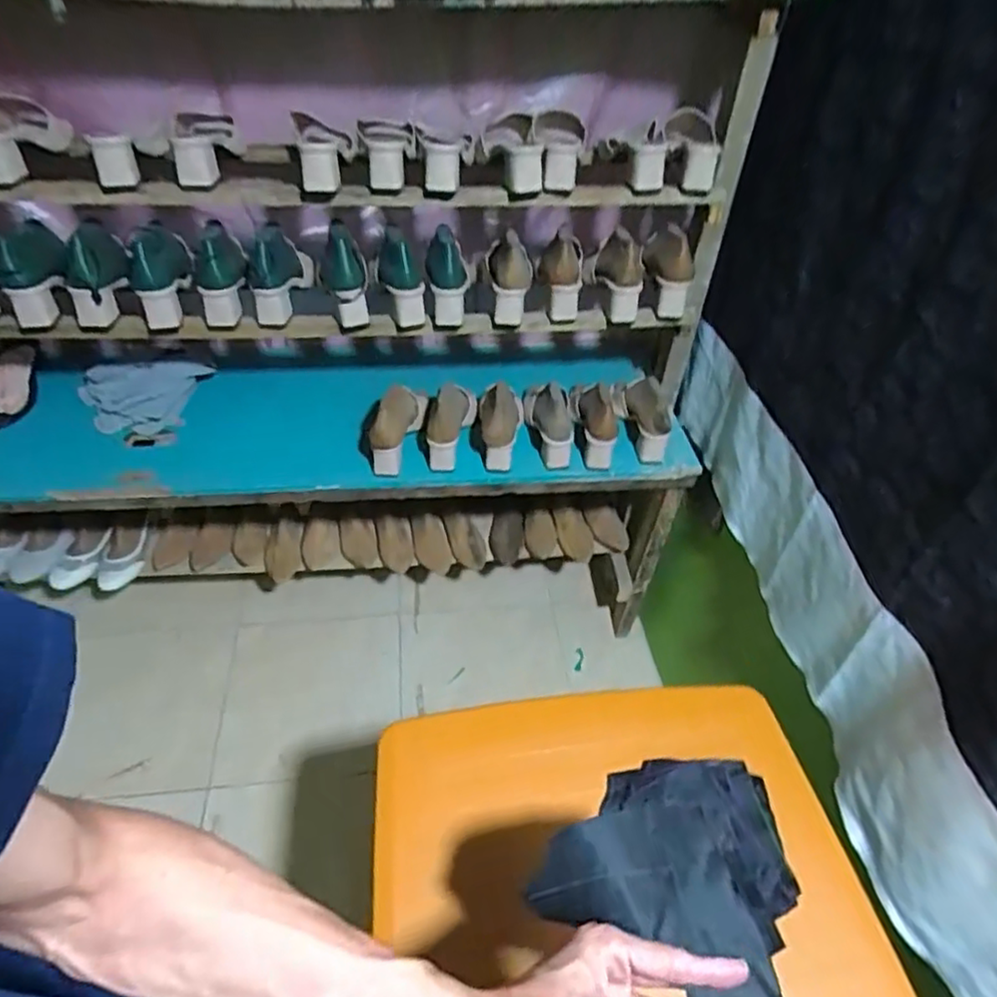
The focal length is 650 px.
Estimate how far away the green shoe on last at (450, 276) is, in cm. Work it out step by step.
Edges: (440, 224), (456, 328)
True span across the view ≈ 17.4 cm
Apparent span = √((456 - 440)² + (328 - 224)²) = 105 px
Distance = focal length × true span / apparent span = 650 × 17.4 / 105 = 107.7 cm
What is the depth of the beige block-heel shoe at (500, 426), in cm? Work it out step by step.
Edges: (500, 381), (500, 472)
True span across the view ≈ 17.0 cm
Apparent span = 472 - 381 = 91 px
Distance = focal length × true span / apparent span = 650 × 17.0 / 91 = 121.4 cm
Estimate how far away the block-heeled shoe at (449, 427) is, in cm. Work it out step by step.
Edges: (464, 388), (429, 468)
True span across the view ≈ 16.5 cm
Apparent span = √((464 - 429)² + (468 - 388)²) = 87 px
Distance = focal length × true span / apparent span = 650 × 16.5 / 87 = 123.3 cm
